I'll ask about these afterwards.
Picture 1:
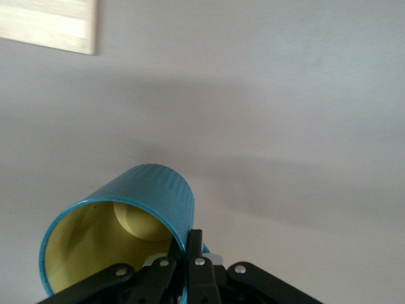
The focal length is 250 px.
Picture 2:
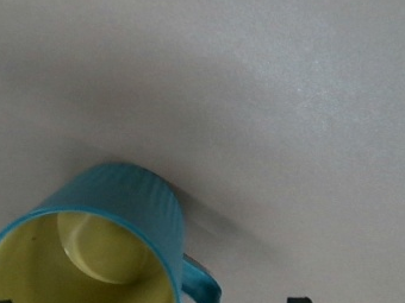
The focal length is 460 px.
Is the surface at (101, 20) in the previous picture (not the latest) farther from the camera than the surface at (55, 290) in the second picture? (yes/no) yes
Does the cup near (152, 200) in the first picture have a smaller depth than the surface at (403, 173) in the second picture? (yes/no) yes
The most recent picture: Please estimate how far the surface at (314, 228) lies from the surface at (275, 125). 64mm
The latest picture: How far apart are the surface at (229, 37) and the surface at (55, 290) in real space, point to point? 165mm
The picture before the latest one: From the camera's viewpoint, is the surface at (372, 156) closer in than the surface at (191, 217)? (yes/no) no
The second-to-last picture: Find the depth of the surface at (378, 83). 274mm
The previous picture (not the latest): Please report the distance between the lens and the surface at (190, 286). 92mm
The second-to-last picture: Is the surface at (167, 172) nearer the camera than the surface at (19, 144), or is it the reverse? the surface at (167, 172)
